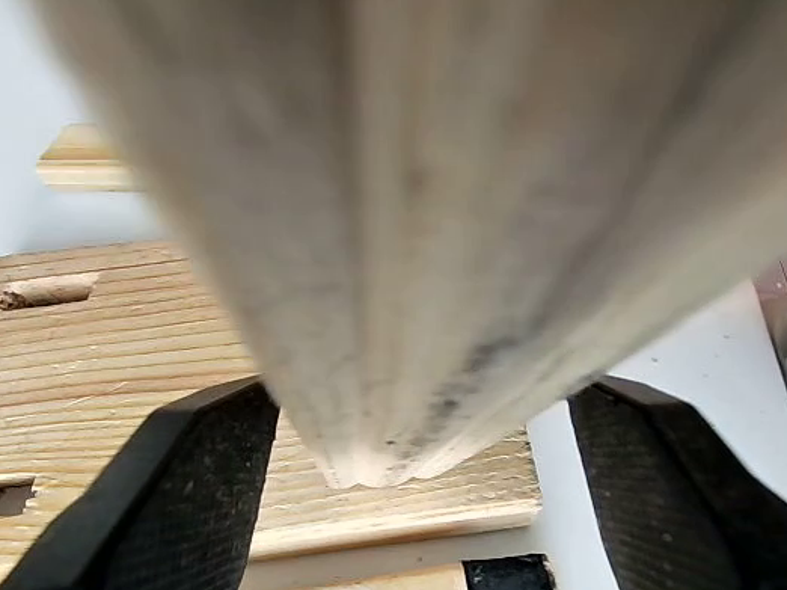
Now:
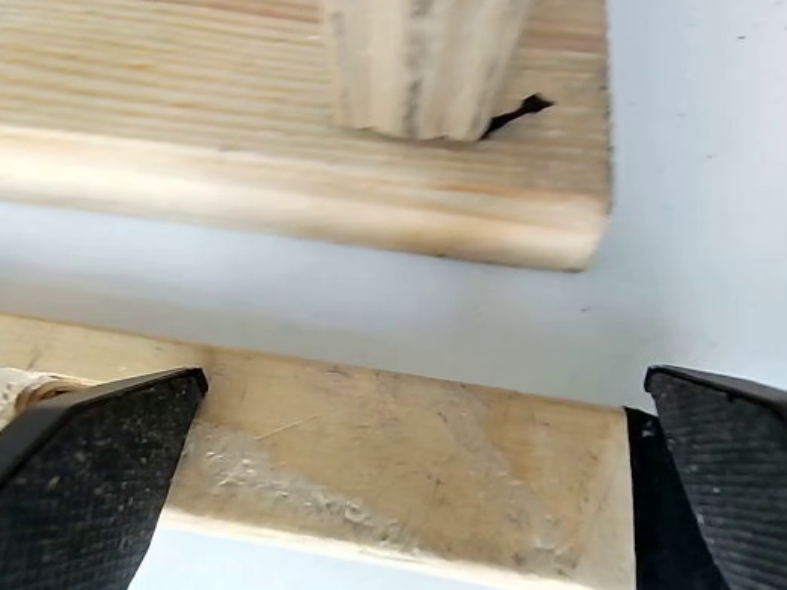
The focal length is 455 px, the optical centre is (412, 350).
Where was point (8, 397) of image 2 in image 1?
out of view
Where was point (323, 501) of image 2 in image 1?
out of view
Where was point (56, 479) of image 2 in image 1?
on the gripper
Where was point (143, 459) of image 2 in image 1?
on the gripper
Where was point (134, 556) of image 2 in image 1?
on the gripper
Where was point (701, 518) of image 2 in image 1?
on the gripper
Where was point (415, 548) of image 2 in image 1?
out of view
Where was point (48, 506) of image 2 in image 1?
on the gripper
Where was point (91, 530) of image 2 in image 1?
on the gripper
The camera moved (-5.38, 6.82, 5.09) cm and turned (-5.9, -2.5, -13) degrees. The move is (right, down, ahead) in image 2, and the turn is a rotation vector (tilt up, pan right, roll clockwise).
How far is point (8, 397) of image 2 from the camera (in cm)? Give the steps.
Same point in image 1: out of view, so can't triangulate
Depth by eye ≈ 9.1 cm
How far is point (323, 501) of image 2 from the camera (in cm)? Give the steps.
Same point in image 1: out of view, so can't triangulate
Depth by eye ≈ 8.7 cm
